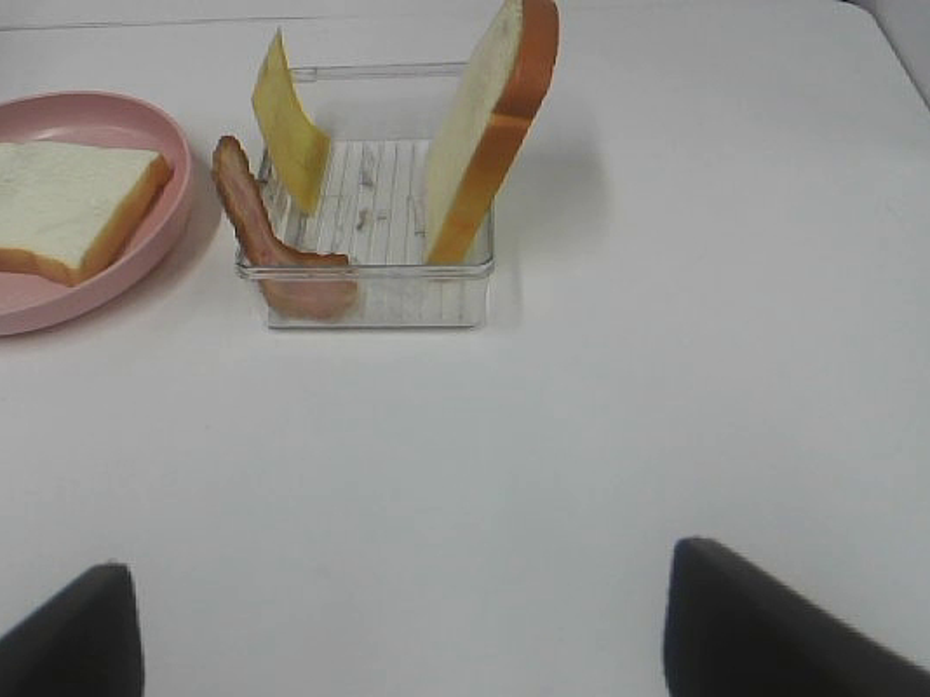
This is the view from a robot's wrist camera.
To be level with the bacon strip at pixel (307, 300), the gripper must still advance 34.6 centimetres.
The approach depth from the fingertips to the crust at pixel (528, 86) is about 32.9 centimetres.
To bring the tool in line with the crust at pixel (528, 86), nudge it right.
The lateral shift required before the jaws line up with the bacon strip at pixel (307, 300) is 3.5 centimetres left.
